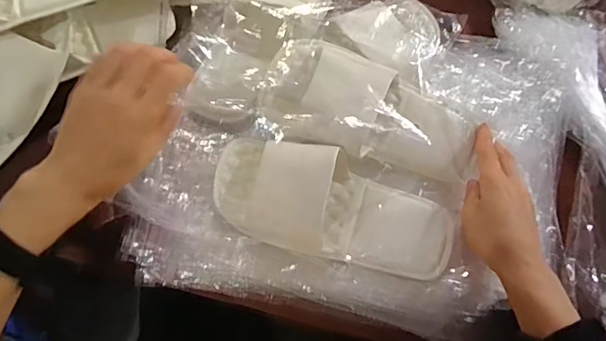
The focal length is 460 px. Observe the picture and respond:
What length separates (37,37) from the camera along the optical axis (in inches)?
18.66

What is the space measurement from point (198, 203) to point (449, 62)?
1.002ft

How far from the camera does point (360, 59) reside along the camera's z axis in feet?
1.46

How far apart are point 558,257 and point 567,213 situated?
0.159 feet

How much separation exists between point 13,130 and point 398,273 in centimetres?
40.5

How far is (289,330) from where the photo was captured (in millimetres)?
658

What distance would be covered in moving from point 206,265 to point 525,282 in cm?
27.8

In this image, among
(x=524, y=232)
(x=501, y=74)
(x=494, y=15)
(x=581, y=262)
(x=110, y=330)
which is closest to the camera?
(x=524, y=232)

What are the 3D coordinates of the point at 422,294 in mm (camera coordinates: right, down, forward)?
(109, 113, 418)

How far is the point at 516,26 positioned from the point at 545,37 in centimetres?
3.7

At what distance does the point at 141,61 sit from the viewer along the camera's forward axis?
1.158 feet

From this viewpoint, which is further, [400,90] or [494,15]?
[494,15]

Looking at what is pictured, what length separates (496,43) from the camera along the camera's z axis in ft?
1.75

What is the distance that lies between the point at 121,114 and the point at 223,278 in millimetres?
178

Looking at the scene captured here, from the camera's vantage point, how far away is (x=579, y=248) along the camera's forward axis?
0.45 meters

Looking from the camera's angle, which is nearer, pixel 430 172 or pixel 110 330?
pixel 430 172

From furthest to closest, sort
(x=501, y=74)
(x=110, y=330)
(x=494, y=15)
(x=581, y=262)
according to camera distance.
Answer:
(x=110, y=330) > (x=494, y=15) > (x=501, y=74) > (x=581, y=262)

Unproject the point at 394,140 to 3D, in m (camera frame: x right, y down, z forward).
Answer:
(0.094, -0.030, 0.470)

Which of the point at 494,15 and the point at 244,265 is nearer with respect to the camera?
the point at 244,265

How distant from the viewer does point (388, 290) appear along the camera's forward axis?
16.47 inches

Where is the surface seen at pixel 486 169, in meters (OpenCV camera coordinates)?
(0.175, -0.001, 0.437)

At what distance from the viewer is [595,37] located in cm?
56.7

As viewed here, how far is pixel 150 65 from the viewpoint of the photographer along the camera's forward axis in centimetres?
35.6
